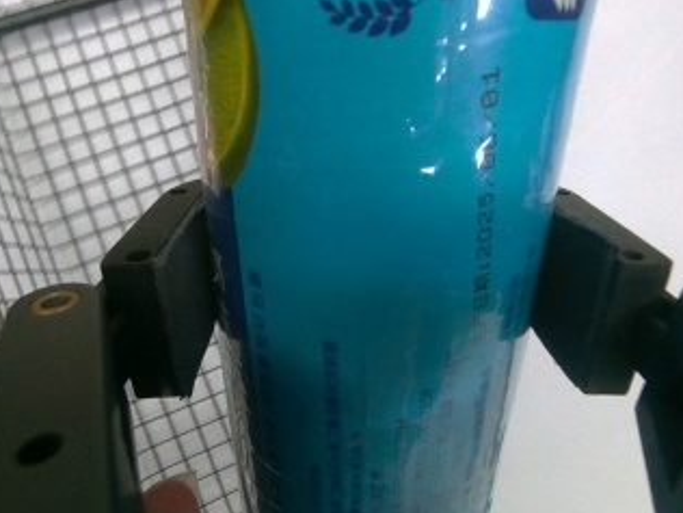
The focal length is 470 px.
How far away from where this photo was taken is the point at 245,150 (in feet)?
0.226

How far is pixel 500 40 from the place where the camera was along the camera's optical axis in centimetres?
6.2

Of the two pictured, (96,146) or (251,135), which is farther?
(96,146)

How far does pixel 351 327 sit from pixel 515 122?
3.9cm

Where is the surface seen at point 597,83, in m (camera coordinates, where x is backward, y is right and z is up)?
(-0.283, 0.155, 0.105)

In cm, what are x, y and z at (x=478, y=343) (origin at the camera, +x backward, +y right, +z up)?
(-8.0, 2.3, -1.5)

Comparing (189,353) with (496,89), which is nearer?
(496,89)

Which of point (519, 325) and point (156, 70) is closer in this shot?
point (519, 325)

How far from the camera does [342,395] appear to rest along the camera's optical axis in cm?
7.8

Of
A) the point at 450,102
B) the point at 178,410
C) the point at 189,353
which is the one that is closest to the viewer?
the point at 450,102

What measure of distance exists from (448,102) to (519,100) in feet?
0.038

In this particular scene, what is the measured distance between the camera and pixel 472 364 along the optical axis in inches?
3.18

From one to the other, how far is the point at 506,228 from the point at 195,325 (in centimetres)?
5.8

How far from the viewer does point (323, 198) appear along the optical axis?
0.223ft

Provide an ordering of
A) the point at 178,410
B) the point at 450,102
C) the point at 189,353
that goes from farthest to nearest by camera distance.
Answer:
the point at 178,410, the point at 189,353, the point at 450,102

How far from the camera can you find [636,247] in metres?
0.079

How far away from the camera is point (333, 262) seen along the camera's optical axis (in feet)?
0.233

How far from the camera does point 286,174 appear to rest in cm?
6.8

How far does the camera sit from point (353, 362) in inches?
2.99

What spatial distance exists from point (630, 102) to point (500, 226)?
27.5 centimetres

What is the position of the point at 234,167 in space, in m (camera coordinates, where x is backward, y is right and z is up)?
(-0.071, -0.016, 0.013)

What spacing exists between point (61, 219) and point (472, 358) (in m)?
0.232
